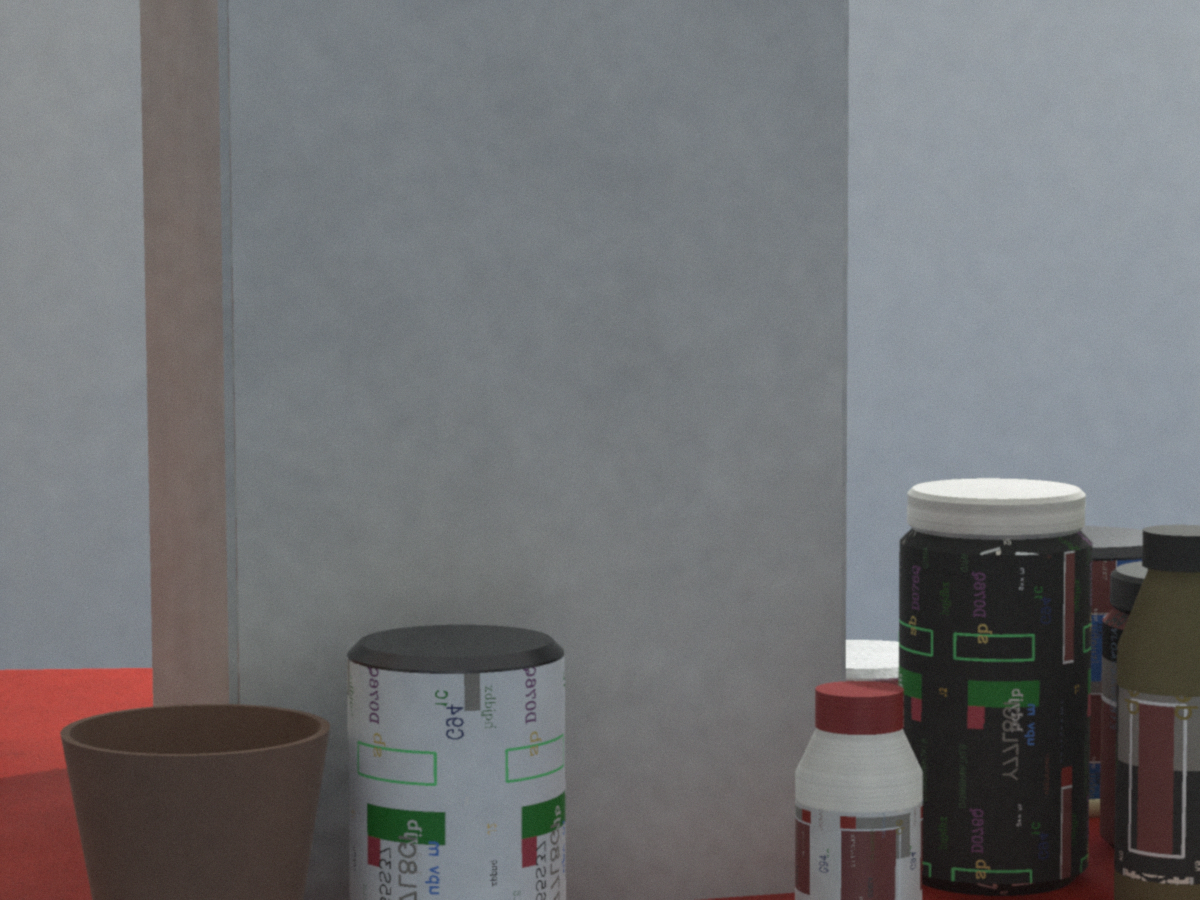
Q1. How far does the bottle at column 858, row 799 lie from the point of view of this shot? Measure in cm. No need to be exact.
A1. 109 cm

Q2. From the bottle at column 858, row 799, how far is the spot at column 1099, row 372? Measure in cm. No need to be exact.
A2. 354 cm

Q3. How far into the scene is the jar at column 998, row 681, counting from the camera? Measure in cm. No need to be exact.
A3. 119 cm

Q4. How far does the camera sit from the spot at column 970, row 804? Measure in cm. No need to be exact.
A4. 120 cm

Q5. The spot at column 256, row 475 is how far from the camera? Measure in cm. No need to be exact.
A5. 114 cm

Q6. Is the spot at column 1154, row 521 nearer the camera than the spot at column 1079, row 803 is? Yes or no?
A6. no

